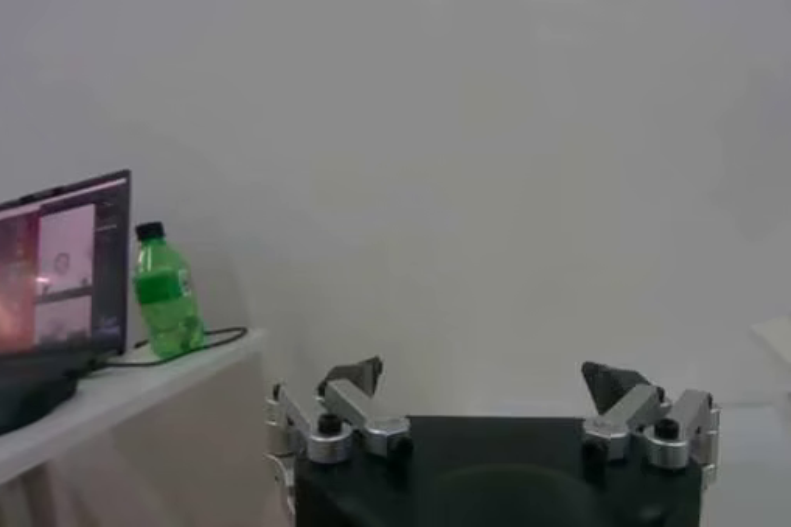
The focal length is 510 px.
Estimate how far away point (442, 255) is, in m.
0.731
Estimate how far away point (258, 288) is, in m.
0.838
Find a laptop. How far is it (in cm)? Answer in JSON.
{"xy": [45, 291], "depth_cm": 74.0}
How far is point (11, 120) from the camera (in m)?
0.939
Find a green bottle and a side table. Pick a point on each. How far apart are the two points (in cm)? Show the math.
Green bottle: pixel (165, 291), depth ~ 61.5 cm
Side table: pixel (103, 398), depth ~ 50.3 cm
Offset in the image plane ~ 9.6 cm
Depth offset = 61.5 - 50.3 = 11.2 cm
Total distance = sqrt(offset in the image plane**2 + depth offset**2) = sqrt(9.6**2 + 11.2**2) = 14.8 cm
